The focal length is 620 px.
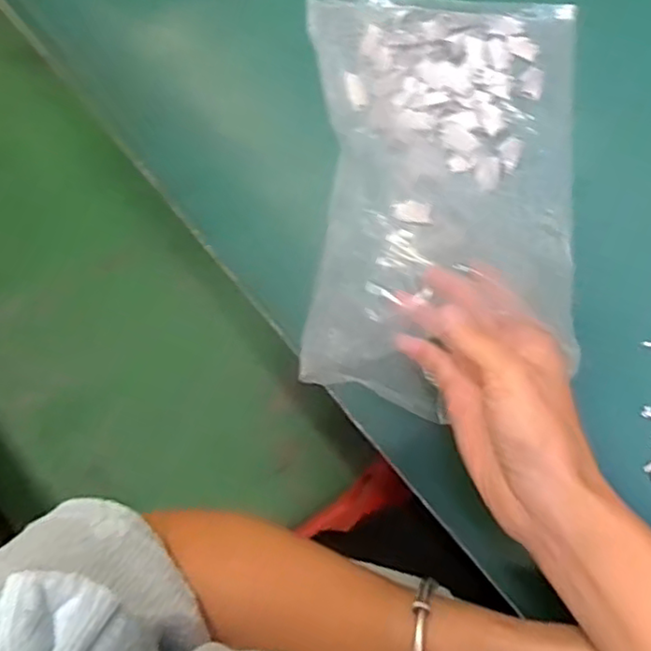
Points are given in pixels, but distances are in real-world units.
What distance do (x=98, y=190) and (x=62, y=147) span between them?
0.10m

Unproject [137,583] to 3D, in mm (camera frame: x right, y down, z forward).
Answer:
(-81, 113, 322)

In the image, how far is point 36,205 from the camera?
1232mm

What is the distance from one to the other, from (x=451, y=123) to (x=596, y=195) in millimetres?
111

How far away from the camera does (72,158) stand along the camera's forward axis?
1204mm

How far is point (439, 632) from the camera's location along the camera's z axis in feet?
1.04

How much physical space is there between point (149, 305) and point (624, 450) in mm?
975

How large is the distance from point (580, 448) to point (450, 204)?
0.633 ft

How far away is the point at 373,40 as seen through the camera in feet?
1.39

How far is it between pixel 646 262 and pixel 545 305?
0.316 ft

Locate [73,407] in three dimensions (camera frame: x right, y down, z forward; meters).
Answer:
(-0.422, 0.127, 1.197)

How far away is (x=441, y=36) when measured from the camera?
16.27 inches

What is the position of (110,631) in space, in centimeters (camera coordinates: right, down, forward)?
(-7.3, 10.5, 25.6)

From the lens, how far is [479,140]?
404 millimetres

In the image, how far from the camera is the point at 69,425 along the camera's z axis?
1193 mm

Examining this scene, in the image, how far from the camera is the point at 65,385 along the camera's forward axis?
120.6 centimetres

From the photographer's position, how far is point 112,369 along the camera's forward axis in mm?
1197

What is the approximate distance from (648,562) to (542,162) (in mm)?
248
